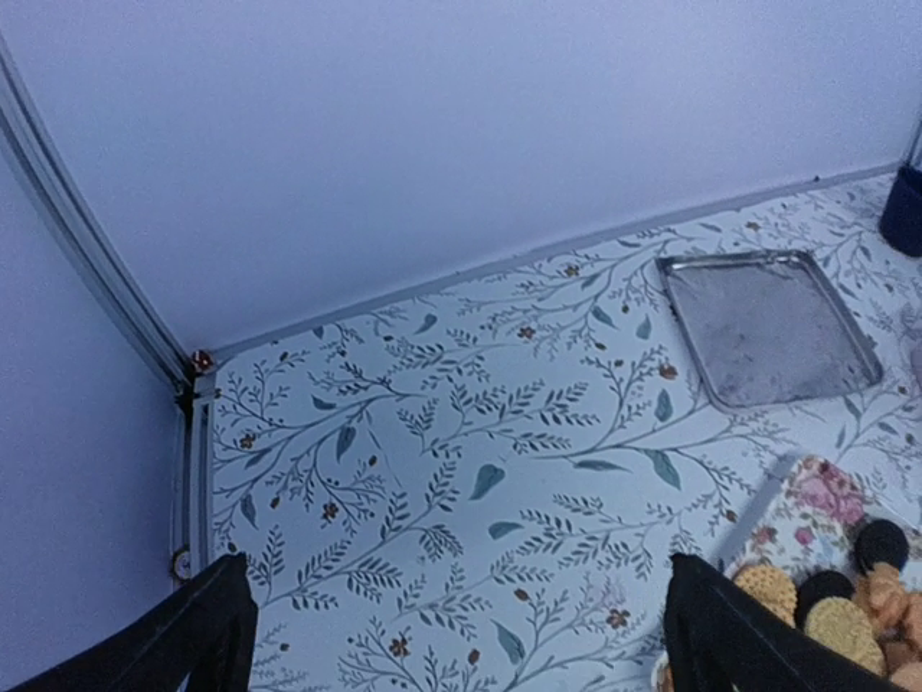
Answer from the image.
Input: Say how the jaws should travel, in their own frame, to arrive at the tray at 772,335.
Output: 285 mm to the right / 74 mm down / 286 mm forward
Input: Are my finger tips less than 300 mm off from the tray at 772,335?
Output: no
